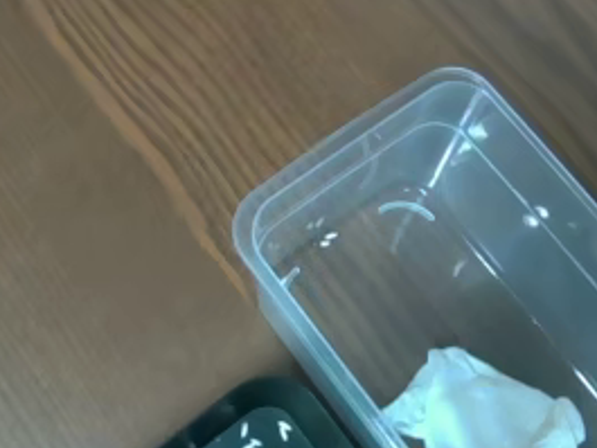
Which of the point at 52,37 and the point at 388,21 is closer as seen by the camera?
the point at 52,37

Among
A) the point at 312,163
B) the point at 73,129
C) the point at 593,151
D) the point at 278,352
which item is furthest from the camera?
the point at 593,151

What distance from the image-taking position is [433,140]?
378 mm

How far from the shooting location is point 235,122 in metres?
0.416

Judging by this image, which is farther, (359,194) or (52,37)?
(52,37)

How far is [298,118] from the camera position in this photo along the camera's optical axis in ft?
1.381

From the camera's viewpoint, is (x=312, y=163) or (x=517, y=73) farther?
(x=517, y=73)

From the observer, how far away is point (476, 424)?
35.0 centimetres

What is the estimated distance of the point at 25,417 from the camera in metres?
0.350

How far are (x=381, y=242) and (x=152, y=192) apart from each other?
0.414 ft

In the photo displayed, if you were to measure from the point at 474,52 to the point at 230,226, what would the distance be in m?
0.186

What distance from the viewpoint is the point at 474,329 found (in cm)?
38.6

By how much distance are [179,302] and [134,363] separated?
0.124 ft

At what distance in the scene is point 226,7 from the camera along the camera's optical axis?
441mm

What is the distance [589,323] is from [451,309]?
0.235 ft

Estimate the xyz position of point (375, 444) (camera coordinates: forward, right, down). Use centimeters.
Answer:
(31.8, 3.4, 9.8)

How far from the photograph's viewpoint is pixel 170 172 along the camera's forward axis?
1.317 feet

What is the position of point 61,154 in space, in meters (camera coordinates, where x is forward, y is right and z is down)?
(0.398, -0.125, -0.037)

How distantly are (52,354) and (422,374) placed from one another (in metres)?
0.184

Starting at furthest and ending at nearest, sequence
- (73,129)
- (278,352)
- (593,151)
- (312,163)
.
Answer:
1. (593,151)
2. (73,129)
3. (278,352)
4. (312,163)

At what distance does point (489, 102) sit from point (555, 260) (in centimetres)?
9.0

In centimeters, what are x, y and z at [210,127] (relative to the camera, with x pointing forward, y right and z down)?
(41.3, -4.8, -5.3)

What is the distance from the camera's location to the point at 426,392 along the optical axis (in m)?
0.360
